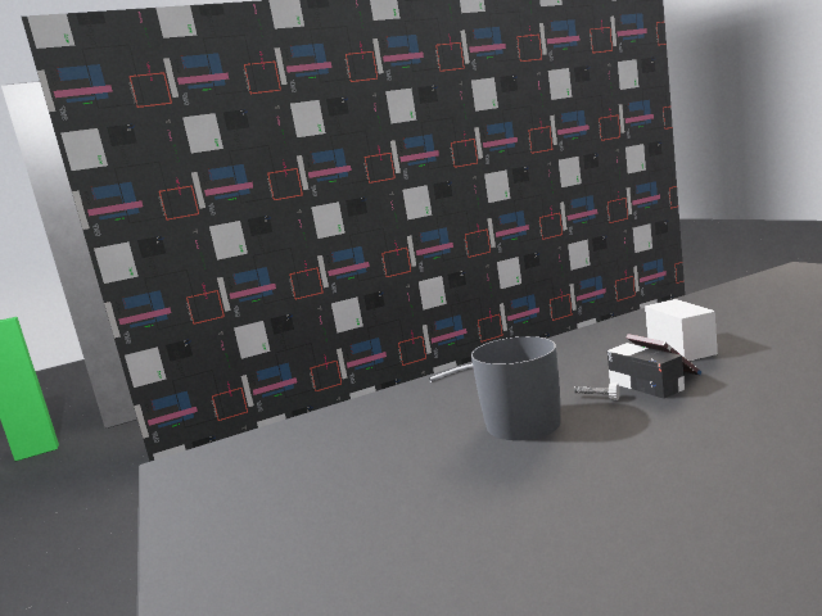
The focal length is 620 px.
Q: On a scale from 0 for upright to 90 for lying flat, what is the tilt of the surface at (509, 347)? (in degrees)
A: Roughly 0 degrees.
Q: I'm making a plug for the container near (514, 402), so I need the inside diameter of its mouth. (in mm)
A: Roughly 87 mm.
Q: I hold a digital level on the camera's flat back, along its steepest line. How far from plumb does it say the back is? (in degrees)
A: Roughly 13 degrees.
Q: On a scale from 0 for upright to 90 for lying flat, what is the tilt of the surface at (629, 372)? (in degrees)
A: Roughly 0 degrees.
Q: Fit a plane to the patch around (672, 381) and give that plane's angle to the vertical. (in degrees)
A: Roughly 0 degrees.
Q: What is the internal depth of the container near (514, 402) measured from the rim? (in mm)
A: Roughly 79 mm.
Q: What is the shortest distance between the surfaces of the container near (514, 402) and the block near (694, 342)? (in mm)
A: Roughly 200 mm.
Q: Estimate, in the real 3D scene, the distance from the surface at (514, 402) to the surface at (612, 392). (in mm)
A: Roughly 134 mm.
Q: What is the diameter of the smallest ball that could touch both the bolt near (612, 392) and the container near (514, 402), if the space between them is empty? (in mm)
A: Roughly 41 mm.
